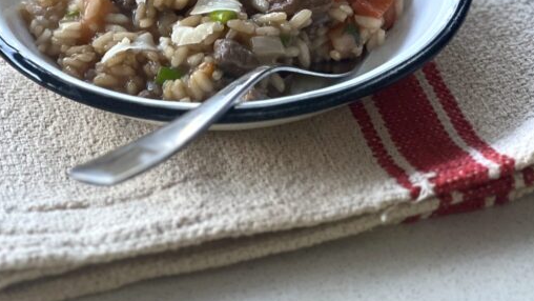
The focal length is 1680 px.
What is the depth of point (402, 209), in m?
0.635
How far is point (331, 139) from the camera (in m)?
0.666
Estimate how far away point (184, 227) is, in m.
0.621
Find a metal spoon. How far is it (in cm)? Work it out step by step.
Pixel: (176, 131)
Edges: (81, 181), (356, 61)
Size in pixels = sqrt((356 - 81)^2 + (181 - 61)^2) = 300 px
Actual size: about 10.9 cm
Distance = focal length * actual size / size in pixels = 1680 * 10.9 / 300 = 61.0 cm
